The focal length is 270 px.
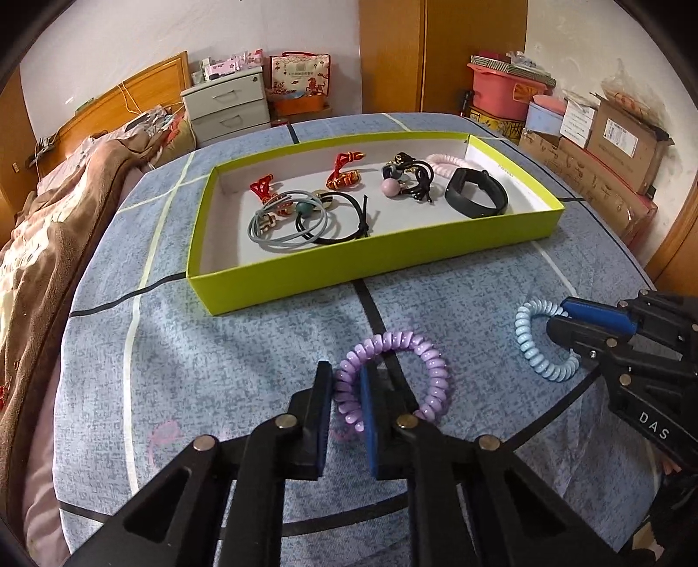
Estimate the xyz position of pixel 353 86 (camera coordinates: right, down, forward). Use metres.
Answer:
(0.054, -1.395, 1.335)

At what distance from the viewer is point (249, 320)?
0.14 meters

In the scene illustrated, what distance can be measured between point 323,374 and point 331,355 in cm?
2.3

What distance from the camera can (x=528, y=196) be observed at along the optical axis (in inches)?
7.59

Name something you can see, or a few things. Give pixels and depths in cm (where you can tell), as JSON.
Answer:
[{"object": "pink coil", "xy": [439, 162], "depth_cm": 24.7}, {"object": "lime-green tray", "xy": [371, 261], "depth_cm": 14.6}, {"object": "purple spiral hair tie", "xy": [432, 361]}, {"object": "brown blanket", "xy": [52, 217]}, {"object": "pink bin", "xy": [501, 95], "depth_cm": 65.6}, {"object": "black wristband", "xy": [476, 199]}]

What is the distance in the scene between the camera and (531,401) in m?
0.11

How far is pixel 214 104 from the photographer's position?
0.88m

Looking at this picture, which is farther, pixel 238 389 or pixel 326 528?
pixel 238 389

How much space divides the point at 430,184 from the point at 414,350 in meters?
0.14

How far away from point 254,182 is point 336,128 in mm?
167

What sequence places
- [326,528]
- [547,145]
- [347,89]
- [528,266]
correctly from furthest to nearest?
[347,89], [547,145], [528,266], [326,528]

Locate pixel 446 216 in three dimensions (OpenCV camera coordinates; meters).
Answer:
(0.078, -0.065, 0.190)

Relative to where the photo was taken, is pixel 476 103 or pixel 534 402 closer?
pixel 534 402

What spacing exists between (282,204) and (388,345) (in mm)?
130

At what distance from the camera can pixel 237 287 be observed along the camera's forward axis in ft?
0.43

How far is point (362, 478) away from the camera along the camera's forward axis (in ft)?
0.31

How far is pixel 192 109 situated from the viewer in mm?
851

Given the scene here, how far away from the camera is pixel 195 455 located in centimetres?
5.9
